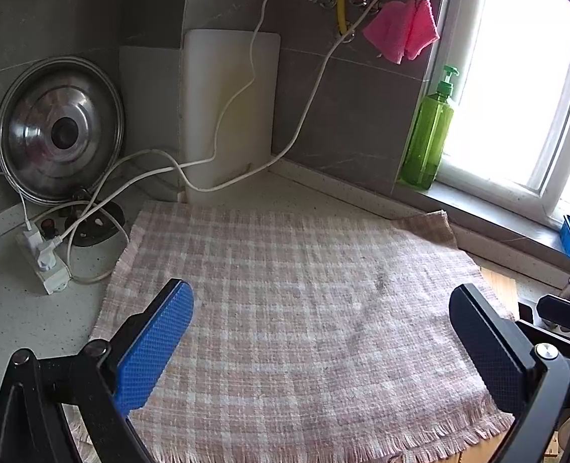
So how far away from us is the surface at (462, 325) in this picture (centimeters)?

~9.4 cm.

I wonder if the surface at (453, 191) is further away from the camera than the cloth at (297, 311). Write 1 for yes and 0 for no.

1

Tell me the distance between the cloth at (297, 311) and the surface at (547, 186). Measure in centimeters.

~67.8 cm.

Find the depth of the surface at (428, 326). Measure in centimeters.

~42.0 cm.

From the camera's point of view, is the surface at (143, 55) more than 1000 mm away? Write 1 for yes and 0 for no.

0

